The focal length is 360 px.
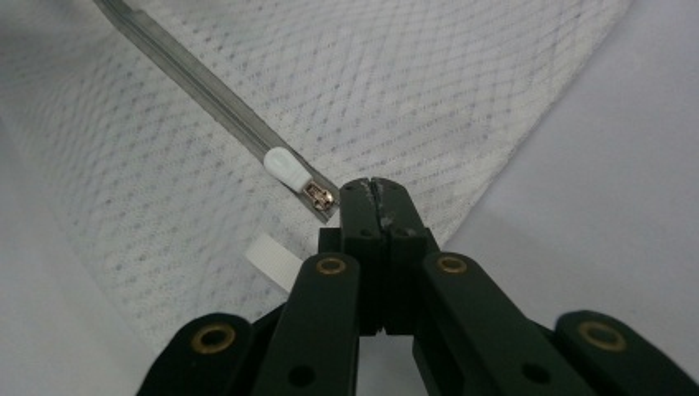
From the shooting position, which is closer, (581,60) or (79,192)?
(581,60)

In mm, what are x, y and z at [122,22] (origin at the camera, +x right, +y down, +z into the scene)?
(-110, -86, 174)

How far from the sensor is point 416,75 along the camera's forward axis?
0.142m

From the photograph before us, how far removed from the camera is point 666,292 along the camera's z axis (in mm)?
97

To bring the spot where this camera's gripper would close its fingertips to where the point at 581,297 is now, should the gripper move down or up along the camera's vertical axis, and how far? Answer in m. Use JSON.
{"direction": "down", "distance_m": 0.022}

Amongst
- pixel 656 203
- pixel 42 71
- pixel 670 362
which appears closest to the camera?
pixel 670 362

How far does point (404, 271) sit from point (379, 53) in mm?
106

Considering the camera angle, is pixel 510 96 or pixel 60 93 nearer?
pixel 510 96

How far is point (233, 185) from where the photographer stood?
0.137 m

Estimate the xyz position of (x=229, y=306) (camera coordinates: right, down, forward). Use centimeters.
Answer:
(-3.5, 3.2, 10.5)

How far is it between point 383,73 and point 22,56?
0.192 m

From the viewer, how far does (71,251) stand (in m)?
0.146

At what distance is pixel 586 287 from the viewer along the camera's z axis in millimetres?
102

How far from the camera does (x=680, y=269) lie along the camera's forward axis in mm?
99

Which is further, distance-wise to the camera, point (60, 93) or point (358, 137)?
point (60, 93)

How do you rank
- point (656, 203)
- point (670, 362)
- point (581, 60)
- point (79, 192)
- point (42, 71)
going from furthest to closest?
point (42, 71)
point (79, 192)
point (581, 60)
point (656, 203)
point (670, 362)

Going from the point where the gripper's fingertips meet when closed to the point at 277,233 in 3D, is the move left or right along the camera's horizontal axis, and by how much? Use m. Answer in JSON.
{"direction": "left", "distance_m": 0.031}

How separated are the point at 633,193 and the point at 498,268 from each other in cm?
4.7

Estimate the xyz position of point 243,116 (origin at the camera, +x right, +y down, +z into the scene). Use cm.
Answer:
(-4.4, -3.4, 14.9)

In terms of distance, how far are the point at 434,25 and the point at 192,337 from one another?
145 mm

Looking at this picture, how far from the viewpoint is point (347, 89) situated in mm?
146

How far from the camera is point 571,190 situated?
114mm

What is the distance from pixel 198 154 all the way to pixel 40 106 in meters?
0.098

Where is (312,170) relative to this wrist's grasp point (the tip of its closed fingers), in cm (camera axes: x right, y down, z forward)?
(-2.3, -1.7, 2.3)

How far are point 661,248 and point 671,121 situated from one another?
44 mm

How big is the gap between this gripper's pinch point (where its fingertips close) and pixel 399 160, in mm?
28

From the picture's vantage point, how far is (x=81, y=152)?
6.19 inches
